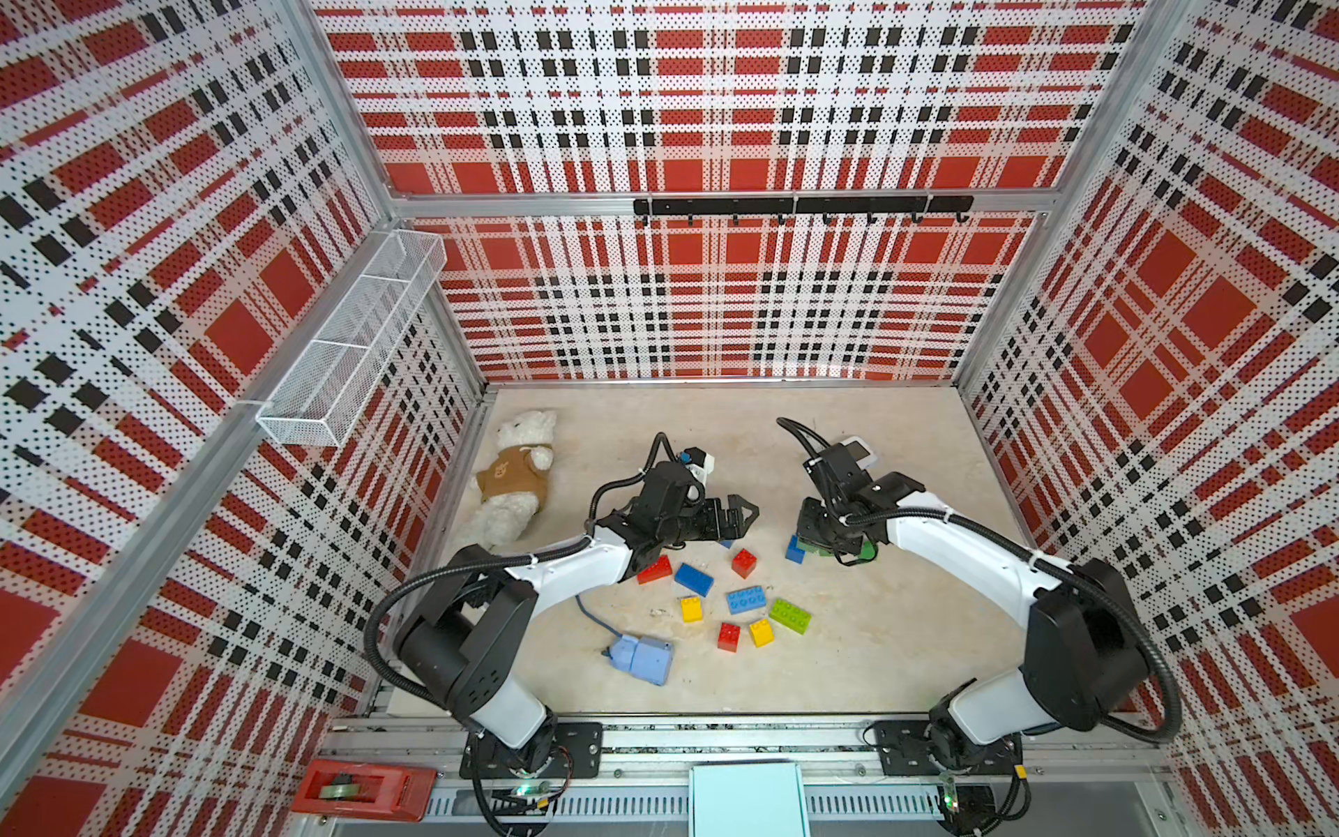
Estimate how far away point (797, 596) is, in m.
0.905
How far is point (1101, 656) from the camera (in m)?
0.454
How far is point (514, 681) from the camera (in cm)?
55.8
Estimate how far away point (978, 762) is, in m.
0.685
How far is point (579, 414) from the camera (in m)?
1.192
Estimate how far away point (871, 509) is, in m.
0.607
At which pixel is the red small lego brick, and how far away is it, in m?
(743, 562), 0.905 m
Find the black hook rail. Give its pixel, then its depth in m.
(916, 207), 0.909 m
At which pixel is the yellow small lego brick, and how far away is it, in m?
(761, 631), 0.852 m
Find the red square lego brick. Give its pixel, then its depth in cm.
(729, 636), 82.4 cm
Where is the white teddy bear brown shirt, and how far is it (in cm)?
(512, 491), 95.1 cm
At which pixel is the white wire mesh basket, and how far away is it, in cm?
(316, 403), 69.4 cm
